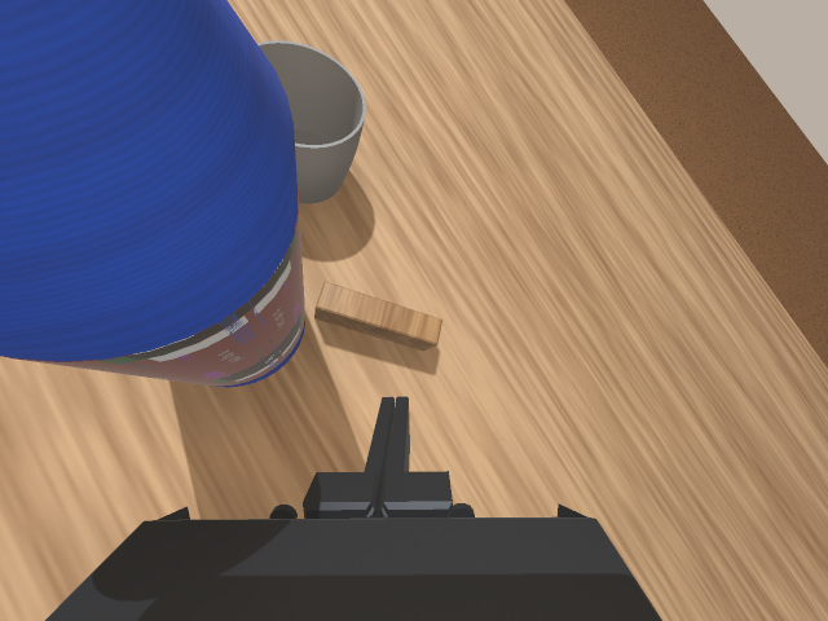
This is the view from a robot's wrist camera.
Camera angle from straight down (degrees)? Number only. 24
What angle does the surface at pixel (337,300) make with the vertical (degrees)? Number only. 90
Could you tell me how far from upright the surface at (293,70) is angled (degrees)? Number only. 3
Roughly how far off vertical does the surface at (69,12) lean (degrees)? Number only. 28
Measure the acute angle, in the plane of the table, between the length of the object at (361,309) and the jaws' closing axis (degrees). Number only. 14
